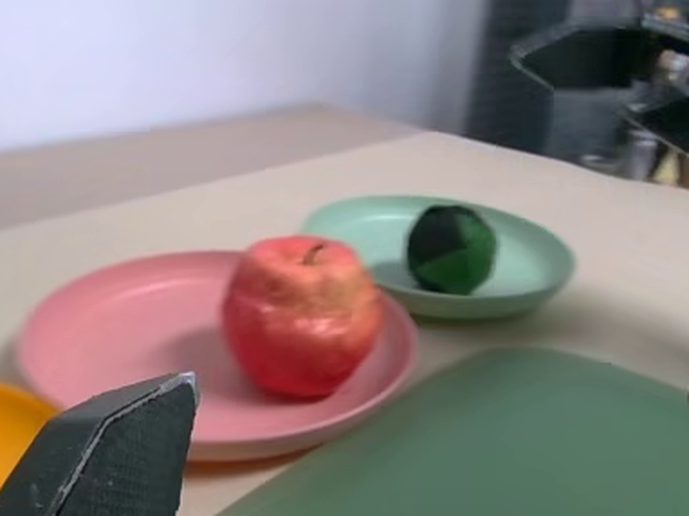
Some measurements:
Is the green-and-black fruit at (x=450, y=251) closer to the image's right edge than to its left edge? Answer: yes
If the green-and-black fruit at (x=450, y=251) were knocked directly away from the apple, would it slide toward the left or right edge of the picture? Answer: right
